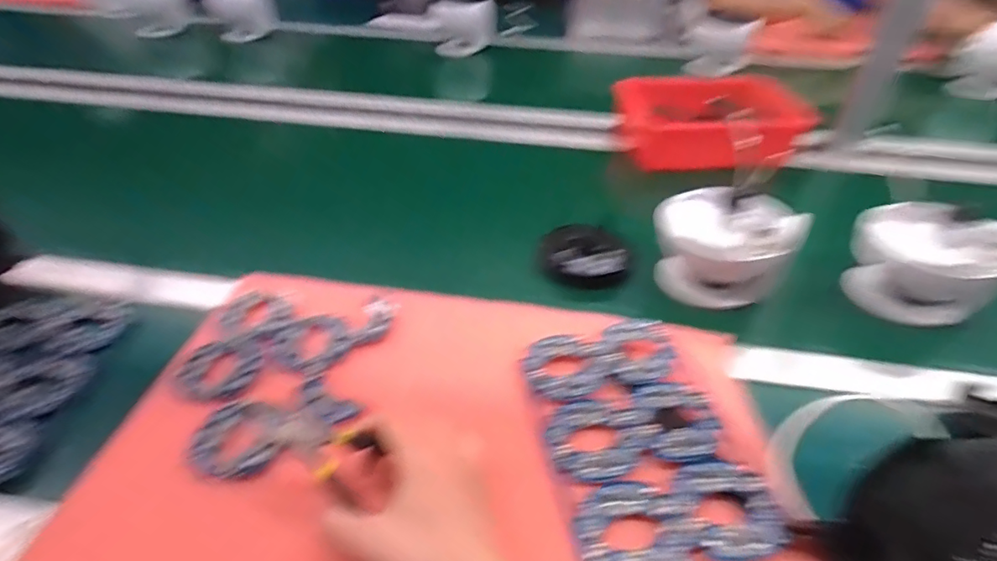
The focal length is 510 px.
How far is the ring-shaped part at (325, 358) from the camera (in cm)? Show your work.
Edges: (274, 346), (352, 346)
Real size ≈ 6.9 cm
Size in the image = 352 - 274 = 78 px
Depth = focal length × real size / size in the image = 510 × 6.9 / 78 = 45.1 cm
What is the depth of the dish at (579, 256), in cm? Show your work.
Edges: (538, 256), (631, 256)
Real size ≈ 10.5 cm
Size in the image = 631 - 538 = 93 px
Depth = focal length × real size / size in the image = 510 × 10.5 / 93 = 57.6 cm
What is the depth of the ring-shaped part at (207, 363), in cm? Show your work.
Edges: (177, 371), (260, 371)
Real size ≈ 7.0 cm
Size in the image = 260 - 177 = 83 px
Depth = focal length × real size / size in the image = 510 × 7.0 / 83 = 43.0 cm
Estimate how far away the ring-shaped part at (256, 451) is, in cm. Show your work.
Edges: (188, 448), (283, 448)
Real size ≈ 7.1 cm
Size in the image = 283 - 188 = 95 px
Depth = focal length × real size / size in the image = 510 × 7.1 / 95 = 38.1 cm
